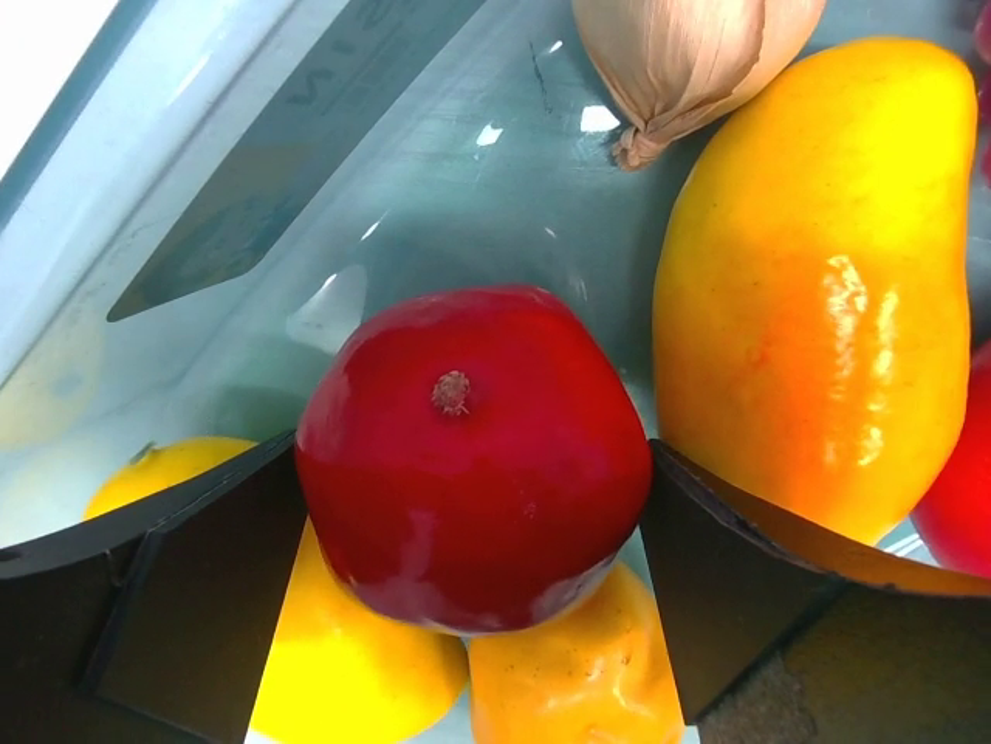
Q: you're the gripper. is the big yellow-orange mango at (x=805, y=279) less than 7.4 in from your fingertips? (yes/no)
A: yes
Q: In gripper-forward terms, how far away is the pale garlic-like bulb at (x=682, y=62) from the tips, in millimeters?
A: 30 mm in the pointing direction.
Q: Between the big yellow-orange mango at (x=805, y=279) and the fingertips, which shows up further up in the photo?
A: In the photo, the big yellow-orange mango at (x=805, y=279) appears further up.
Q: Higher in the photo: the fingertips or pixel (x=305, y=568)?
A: In the photo, the fingertips appear higher than pixel (x=305, y=568).
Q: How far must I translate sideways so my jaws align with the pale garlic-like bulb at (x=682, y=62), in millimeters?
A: 38 mm to the right.
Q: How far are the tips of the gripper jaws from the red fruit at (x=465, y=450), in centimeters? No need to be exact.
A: approx 5 cm
